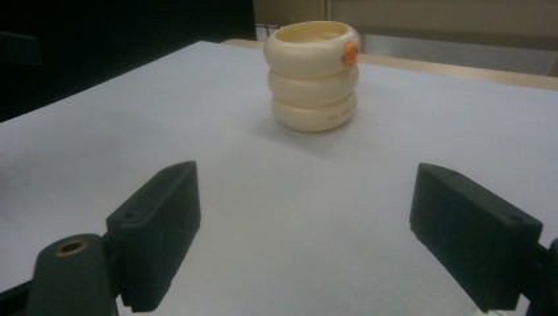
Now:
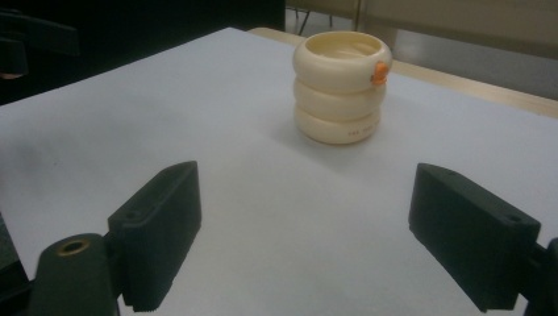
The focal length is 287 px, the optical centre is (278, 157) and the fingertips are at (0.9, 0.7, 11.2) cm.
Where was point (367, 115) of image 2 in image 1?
[344, 98]
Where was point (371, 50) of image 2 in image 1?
[339, 34]
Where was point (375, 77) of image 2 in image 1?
[346, 57]
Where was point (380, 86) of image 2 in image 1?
[353, 69]
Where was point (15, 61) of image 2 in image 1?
out of view
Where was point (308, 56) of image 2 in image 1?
[279, 46]
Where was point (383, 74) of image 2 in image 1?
[353, 54]
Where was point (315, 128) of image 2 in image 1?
[293, 118]
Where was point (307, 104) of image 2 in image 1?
[283, 94]
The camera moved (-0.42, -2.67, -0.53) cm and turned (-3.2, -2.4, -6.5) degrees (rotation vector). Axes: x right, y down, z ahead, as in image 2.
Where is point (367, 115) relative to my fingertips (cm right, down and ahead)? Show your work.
In image 1: (344, 98)
Lens distortion: small
Corrected for the turn = (344, 98) rotated by (3.2, 2.4, 6.5) degrees = (365, 89)
Parallax in y = 89 - 115 = -26 px
Pixels from centre = 89 - 157 = -68 px
Depth = (focal length × move down - pixels from centre × move ahead) / parallax = (287 × (-2.67) - (-68) × (-0.53)) / (-26) = (-766.29 - 36.04) / (-26) = -802.33 / (-26) = 30.9 cm
Right of the camera = (x - centre x) × depth / focal length = (367 - 278) × 30.9 / 287 = 9.6 cm
Down from the camera = (y - centre y) × depth / focal length = (115 - 157) × 30.9 / 287 = -4.5 cm
Offset = (right, down, depth) - fingertips = (9.6, -4.5, 30.9) - (0.9, 0.7, 11.2) = (8.7, -5.2, 19.7) cm
Between the fingers? no
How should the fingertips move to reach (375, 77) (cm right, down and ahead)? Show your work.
In image 1: (346, 57)
Lens distortion: small
Corrected for the turn = (346, 57) rotated by (3.2, 2.4, 6.5) degrees = (373, 47)
Parallax in y = 47 - 77 = -30 px
Pixels from centre = 47 - 157 = -110 px
Depth = (focal length × move down - pixels from centre × move ahead) / parallax = (287 × (-2.67) - (-110) × (-0.53)) / (-30) = (-766.29 - 58.3) / (-30) = -824.59 / (-30) = 27.5 cm
Right of the camera ≈ 9.4 cm
Down from the camera ≈ -7.8 cm
Offset = (right, down, depth) - fingertips = (9.4, -7.8, 27.5) - (0.9, 0.7, 11.2) = (8.5, -8.5, 16.3) cm
Between the fingers? no
